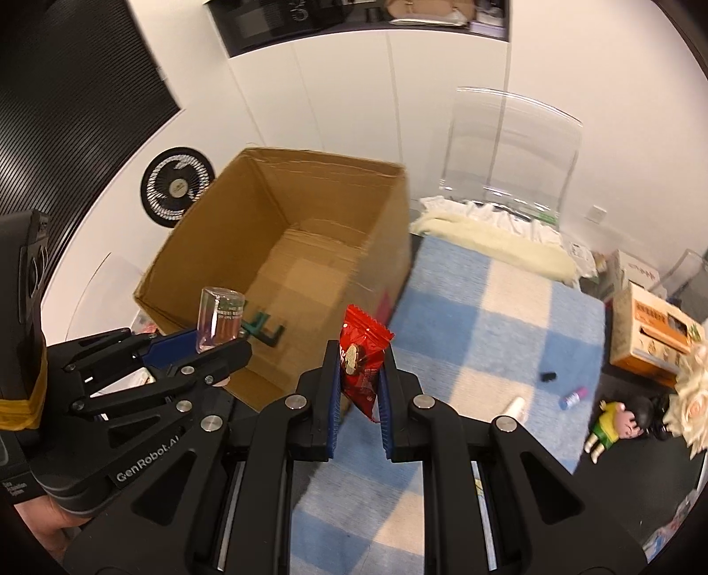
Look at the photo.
I'd like to know which is nearer the camera: the point at (235, 124) or the red snack packet @ (362, 359).

The red snack packet @ (362, 359).

Depth of the point at (304, 167) from the viewer? Answer in centimetres.

37.1 cm.

the depth at the point at (310, 137)? Answer in centimetres.

127.7 cm.

Let me check the distance from the red snack packet @ (362, 359) to the point at (235, 124). Answer in centimetres.

154.3 cm.

